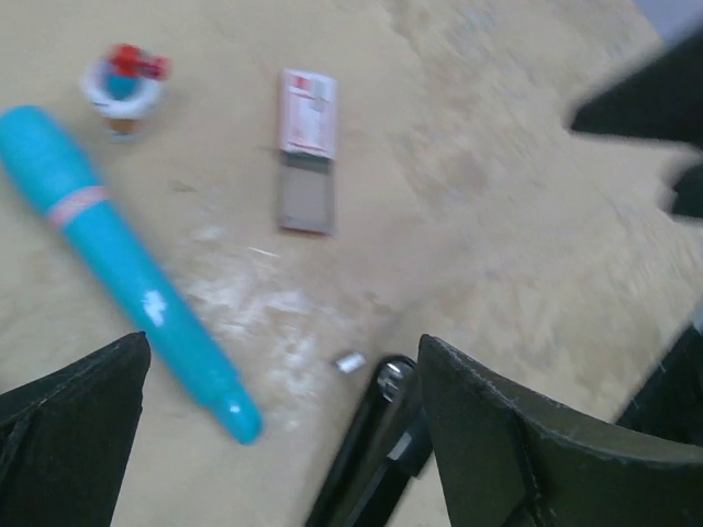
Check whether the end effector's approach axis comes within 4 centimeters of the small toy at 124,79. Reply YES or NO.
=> NO.
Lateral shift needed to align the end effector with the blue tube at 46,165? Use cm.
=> left by 13.6
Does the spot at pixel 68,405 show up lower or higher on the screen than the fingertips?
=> Lower.
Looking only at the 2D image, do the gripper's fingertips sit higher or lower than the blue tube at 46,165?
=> Lower.
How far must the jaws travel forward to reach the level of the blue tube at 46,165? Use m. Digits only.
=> 0.134
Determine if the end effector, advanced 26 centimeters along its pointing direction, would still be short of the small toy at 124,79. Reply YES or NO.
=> NO.
